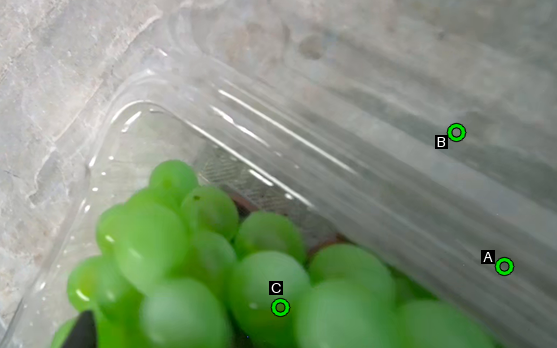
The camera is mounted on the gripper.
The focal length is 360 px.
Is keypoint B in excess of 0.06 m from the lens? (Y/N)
Y
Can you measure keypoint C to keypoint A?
0.081 m
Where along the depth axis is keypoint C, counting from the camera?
0.084 m
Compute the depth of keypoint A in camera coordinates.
0.134 m
